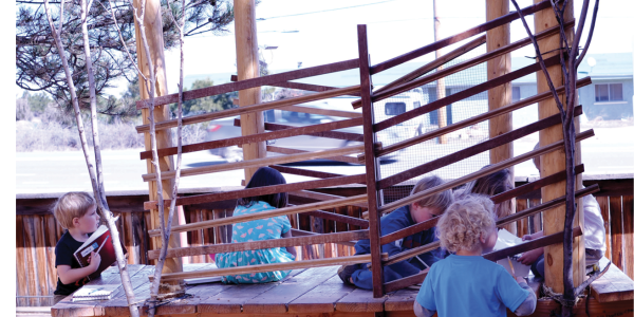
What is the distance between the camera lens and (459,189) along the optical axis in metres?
3.26

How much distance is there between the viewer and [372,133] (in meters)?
2.56

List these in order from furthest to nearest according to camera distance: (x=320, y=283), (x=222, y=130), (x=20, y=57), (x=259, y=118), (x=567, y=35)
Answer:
1. (x=222, y=130)
2. (x=20, y=57)
3. (x=259, y=118)
4. (x=320, y=283)
5. (x=567, y=35)

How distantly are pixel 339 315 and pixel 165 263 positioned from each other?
0.98 m

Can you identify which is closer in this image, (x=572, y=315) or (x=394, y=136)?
(x=572, y=315)

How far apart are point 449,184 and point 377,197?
1.11 ft

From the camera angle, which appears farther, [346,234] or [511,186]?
[511,186]

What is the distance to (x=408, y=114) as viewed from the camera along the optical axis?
8.39 ft

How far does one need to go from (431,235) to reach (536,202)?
6.28 ft

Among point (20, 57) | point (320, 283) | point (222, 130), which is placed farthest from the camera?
point (222, 130)

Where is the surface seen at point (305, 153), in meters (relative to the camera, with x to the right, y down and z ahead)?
(-0.05, -0.02, 2.70)

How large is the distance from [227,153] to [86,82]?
10984 millimetres

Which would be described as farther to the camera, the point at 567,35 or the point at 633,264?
the point at 633,264

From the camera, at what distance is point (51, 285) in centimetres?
529

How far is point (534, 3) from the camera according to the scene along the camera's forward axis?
250 centimetres

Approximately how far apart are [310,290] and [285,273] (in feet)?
1.12

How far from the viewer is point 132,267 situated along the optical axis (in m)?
3.76

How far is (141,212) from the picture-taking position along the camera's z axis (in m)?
5.10

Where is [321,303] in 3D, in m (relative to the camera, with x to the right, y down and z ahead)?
(0.02, 0.68, 2.61)

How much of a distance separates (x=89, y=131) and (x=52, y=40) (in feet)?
35.4

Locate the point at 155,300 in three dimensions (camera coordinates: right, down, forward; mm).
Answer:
(-818, 722, 2826)

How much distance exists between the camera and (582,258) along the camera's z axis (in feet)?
8.26

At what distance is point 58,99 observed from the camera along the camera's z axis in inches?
227
